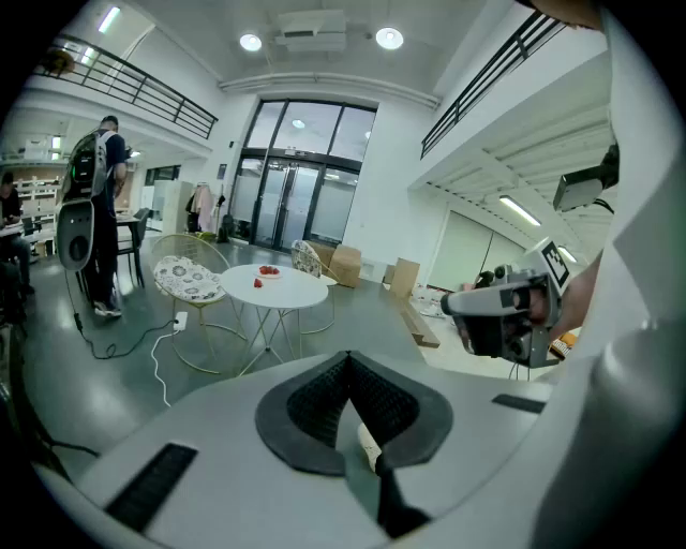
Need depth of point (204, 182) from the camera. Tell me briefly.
Close to 9.6 ft.
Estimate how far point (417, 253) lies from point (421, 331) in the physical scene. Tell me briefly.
Around 6.9 ft, point to point.
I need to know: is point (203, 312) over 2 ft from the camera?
Yes
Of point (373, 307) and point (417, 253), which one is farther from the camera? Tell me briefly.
Point (417, 253) is deeper.
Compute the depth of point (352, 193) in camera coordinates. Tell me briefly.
Roughly 11.5 ft.
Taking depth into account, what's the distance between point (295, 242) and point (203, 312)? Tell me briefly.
Somewhere around 3.4 ft.
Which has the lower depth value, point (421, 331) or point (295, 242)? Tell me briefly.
Point (295, 242).
